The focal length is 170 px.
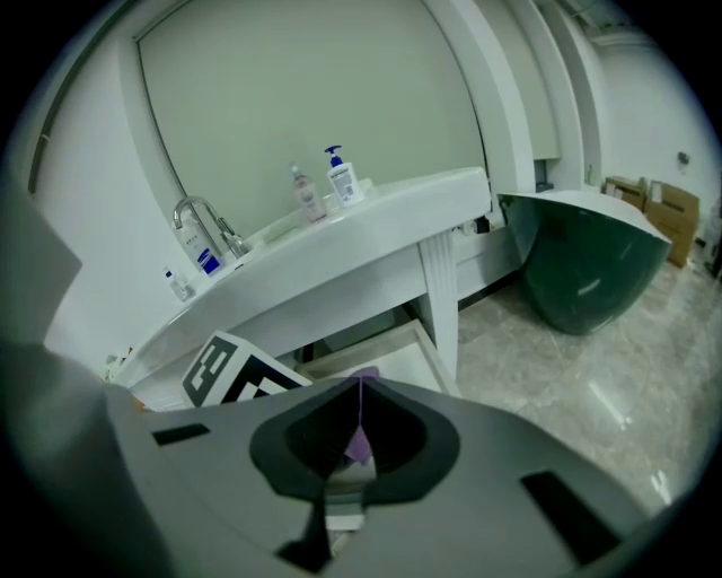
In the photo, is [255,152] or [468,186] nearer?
[468,186]

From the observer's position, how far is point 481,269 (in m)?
0.833

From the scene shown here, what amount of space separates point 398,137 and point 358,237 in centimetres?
84.6

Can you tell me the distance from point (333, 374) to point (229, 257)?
0.561m

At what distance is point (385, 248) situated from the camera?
0.487 ft

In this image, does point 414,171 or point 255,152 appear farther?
point 414,171

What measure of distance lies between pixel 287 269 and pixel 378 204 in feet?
0.311

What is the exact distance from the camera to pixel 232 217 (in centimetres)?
64.2

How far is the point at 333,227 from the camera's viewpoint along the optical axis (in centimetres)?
13.2

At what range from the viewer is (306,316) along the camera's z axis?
0.701ft

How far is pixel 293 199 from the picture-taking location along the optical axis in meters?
0.679

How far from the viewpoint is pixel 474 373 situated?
64.5 centimetres

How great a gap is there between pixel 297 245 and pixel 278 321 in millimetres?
121

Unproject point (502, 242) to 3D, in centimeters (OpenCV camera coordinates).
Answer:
(76.9, -26.7, 76.8)

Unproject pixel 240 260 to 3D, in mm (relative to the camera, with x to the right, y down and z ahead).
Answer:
(-404, -100, 487)

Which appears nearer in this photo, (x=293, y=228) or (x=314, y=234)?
(x=314, y=234)

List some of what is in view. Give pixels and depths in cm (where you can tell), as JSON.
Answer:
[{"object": "tap", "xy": [232, 242], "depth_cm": 45.4}, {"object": "dark green tub", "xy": [581, 264]}, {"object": "white bench", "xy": [372, 226], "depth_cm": 13.7}]

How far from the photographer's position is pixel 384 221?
0.137 metres
